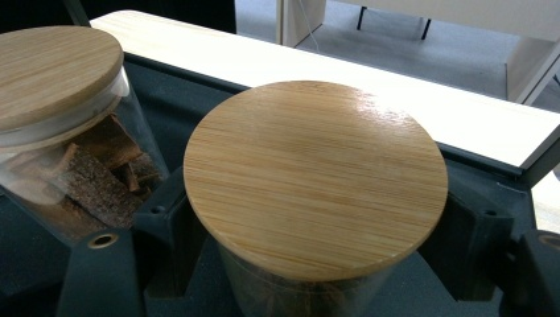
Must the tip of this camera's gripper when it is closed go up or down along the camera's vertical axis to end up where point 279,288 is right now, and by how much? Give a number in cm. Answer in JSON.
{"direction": "down", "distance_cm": 2.1}

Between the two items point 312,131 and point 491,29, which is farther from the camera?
point 491,29

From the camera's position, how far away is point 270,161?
63 mm

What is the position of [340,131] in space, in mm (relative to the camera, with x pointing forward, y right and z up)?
(70, 15, 7)

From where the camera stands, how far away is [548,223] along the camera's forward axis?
17.4 cm

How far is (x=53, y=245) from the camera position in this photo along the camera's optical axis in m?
0.149

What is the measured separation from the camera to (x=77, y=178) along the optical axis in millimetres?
110

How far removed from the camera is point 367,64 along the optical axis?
1.636 m

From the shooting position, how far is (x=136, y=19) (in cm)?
38.7

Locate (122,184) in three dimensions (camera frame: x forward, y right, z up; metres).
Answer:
(0.126, -0.070, -0.011)

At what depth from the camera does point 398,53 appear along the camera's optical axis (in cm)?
173.0

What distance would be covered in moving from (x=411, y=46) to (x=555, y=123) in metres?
1.782

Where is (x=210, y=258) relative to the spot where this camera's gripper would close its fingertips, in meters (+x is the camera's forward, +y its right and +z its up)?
(0.030, -0.043, -0.043)

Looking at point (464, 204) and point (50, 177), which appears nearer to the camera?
point (464, 204)

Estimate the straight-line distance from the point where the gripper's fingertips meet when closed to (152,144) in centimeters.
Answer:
8.0

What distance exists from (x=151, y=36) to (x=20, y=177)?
298mm

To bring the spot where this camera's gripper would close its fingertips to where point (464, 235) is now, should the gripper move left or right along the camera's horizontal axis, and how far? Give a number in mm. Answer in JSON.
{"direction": "right", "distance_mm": 33}

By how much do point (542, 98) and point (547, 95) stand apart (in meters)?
0.043

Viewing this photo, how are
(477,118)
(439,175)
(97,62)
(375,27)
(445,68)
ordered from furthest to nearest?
(375,27) → (445,68) → (477,118) → (97,62) → (439,175)

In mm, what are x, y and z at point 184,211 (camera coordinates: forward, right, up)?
(68, -22, -13)

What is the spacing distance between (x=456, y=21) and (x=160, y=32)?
1300 millimetres

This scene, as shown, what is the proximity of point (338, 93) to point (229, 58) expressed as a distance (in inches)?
10.12

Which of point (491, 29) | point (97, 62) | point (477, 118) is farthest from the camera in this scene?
point (491, 29)

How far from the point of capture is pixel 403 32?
1935mm

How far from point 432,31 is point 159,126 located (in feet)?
7.379

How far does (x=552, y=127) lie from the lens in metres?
0.241

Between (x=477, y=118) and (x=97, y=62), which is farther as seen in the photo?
(x=477, y=118)
